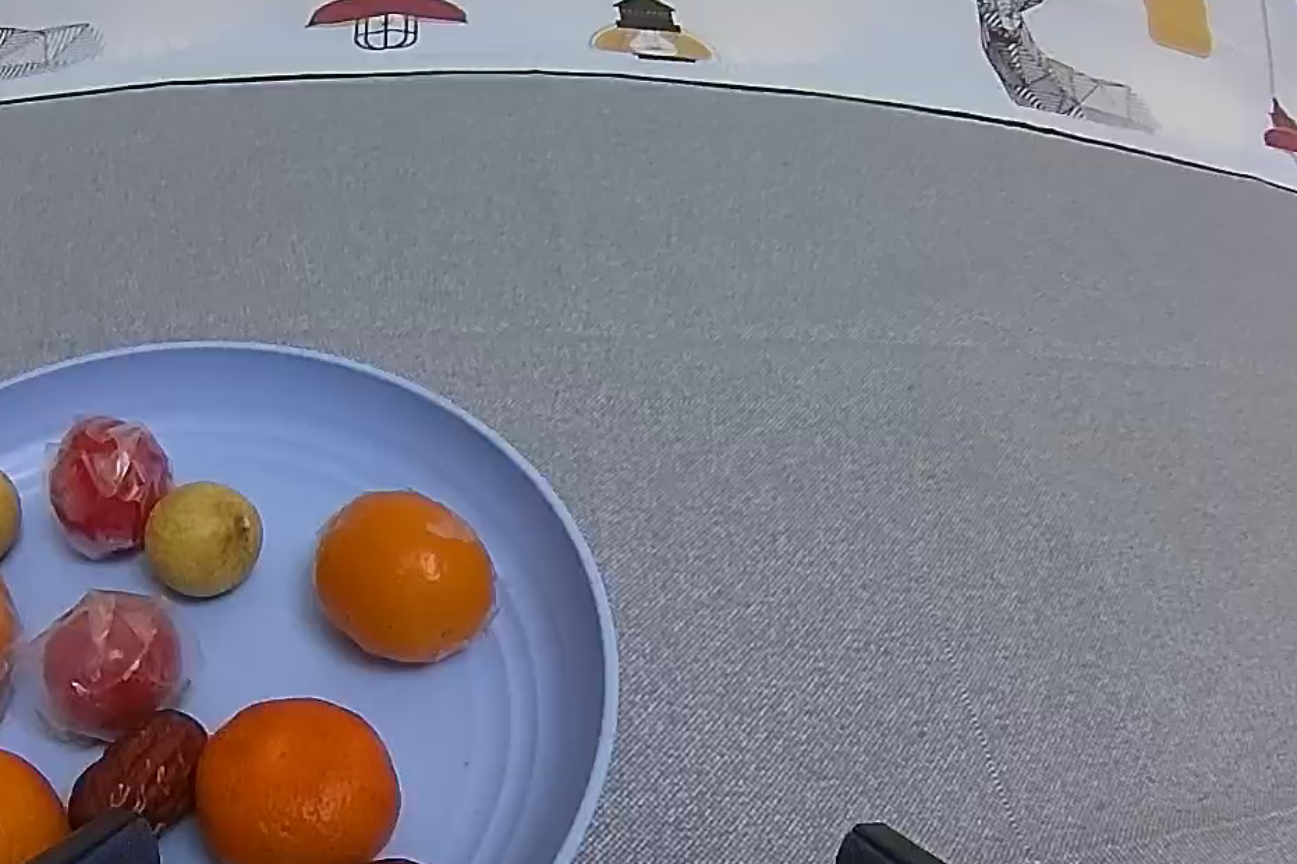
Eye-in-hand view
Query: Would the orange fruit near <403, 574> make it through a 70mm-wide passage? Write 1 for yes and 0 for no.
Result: 1
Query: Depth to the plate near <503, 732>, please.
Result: 217mm
